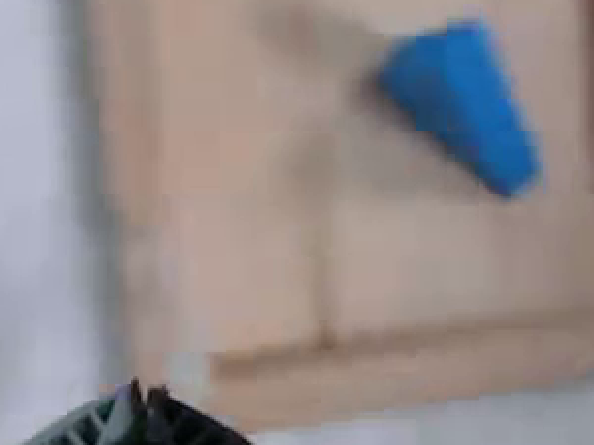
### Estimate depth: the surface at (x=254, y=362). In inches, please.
Around 5.8 in

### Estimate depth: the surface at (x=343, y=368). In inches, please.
Around 5.9 in

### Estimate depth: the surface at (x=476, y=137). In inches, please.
Around 5.7 in

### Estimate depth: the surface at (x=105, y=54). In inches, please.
Around 5.3 in

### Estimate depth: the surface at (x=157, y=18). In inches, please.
Around 5.3 in

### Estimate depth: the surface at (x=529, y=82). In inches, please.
Around 5.8 in

